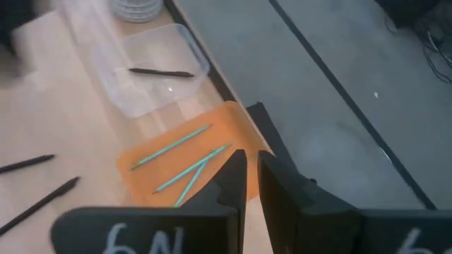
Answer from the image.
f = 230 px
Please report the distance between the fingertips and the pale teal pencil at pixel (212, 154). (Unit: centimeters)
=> roughly 37.2 centimeters
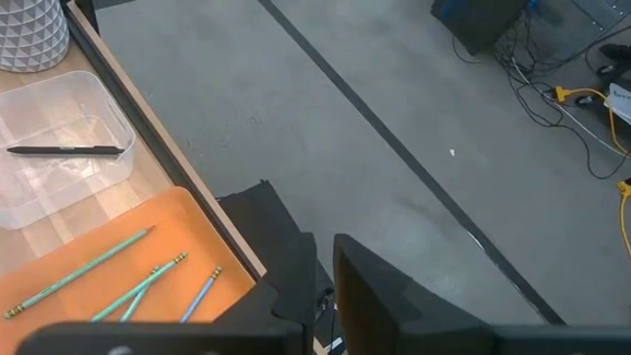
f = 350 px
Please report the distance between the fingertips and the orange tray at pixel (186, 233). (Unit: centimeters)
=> roughly 40.4 centimeters
